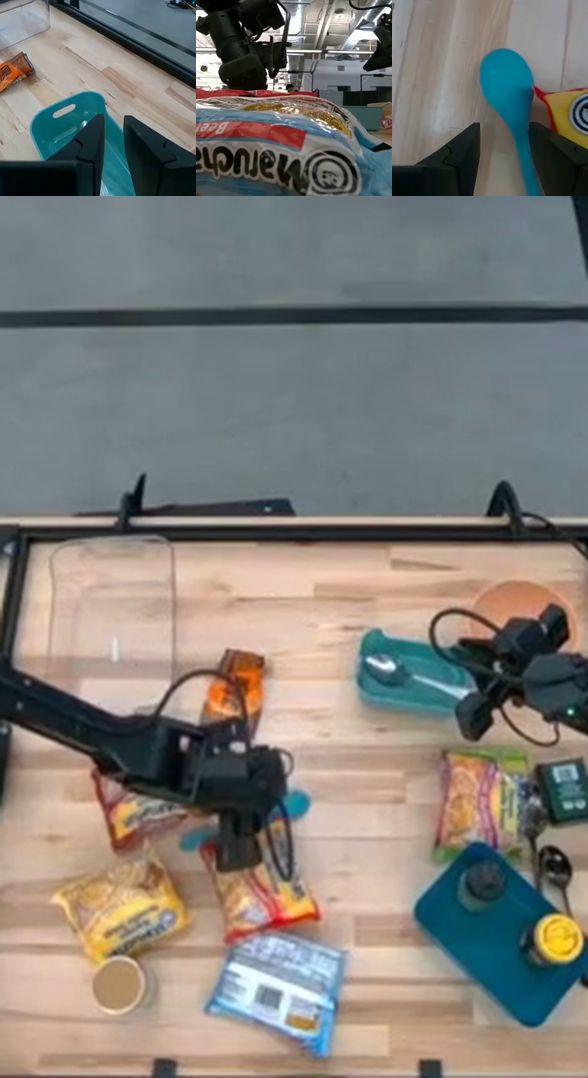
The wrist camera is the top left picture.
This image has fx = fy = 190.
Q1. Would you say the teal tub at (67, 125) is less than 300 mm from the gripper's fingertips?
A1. yes

